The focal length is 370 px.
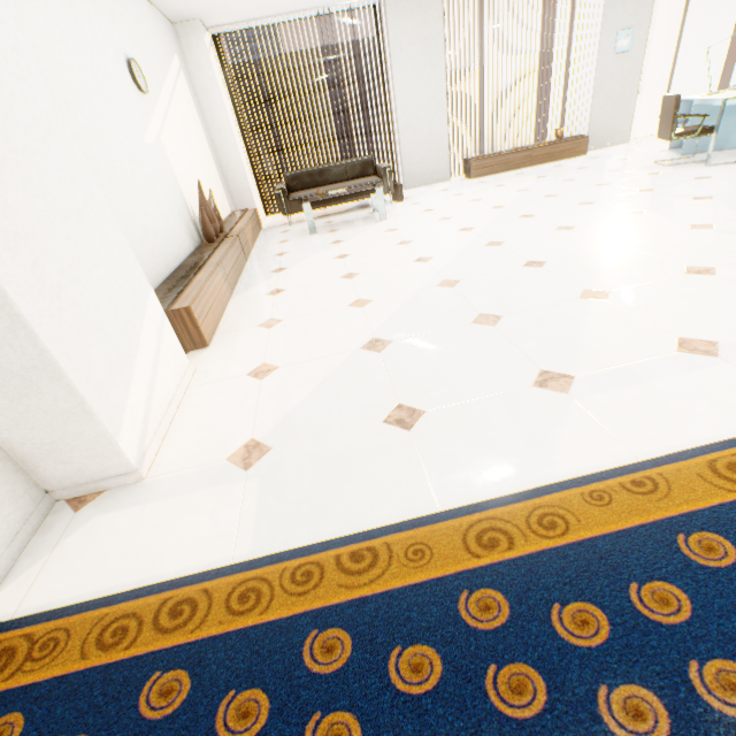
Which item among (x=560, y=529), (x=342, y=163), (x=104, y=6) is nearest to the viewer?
(x=560, y=529)

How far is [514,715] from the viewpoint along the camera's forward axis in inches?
32.8

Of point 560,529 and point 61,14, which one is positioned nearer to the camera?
point 560,529

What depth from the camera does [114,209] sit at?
2758mm

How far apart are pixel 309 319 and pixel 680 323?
2.36 metres

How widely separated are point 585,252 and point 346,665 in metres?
3.37

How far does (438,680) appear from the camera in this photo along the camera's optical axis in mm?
909

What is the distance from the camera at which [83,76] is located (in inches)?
108

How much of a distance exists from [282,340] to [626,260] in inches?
106

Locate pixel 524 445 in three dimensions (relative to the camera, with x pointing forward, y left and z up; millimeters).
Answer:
(1490, -636, -314)

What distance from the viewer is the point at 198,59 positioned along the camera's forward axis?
229 inches

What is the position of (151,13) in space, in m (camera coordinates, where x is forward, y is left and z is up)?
(4.69, 2.76, 4.52)

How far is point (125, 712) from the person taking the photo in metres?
0.96

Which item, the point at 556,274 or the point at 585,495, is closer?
the point at 585,495

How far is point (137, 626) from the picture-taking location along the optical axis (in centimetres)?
114

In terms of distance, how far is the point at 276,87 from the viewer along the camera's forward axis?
5122cm

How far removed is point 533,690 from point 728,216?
4.23 meters

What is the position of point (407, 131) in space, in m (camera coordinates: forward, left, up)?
(7.21, -0.78, 4.63)

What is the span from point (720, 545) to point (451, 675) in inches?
33.6

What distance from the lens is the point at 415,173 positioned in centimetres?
762

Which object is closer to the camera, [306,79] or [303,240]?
[303,240]

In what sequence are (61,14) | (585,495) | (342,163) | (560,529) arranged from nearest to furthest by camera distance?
(560,529)
(585,495)
(61,14)
(342,163)

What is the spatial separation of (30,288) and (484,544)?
5.92 feet
